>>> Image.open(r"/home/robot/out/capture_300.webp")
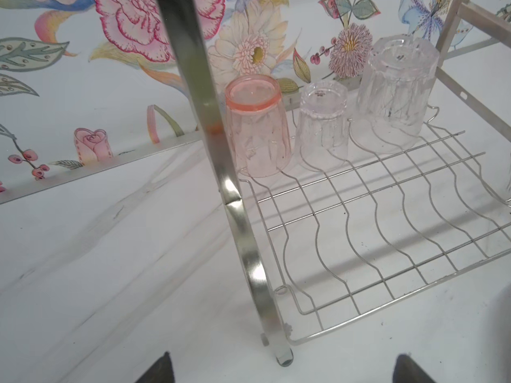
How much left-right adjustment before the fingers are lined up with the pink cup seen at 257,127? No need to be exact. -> 2 centimeters to the left
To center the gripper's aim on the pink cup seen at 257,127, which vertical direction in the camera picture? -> up
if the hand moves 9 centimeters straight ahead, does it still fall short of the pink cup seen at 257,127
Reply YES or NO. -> YES
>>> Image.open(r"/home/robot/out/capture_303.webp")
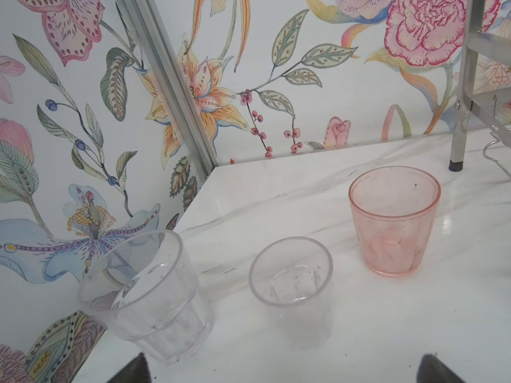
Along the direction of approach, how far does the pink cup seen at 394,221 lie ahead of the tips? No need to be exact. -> about 13 centimeters
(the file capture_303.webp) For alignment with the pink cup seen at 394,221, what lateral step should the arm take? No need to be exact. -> 9 centimeters to the right
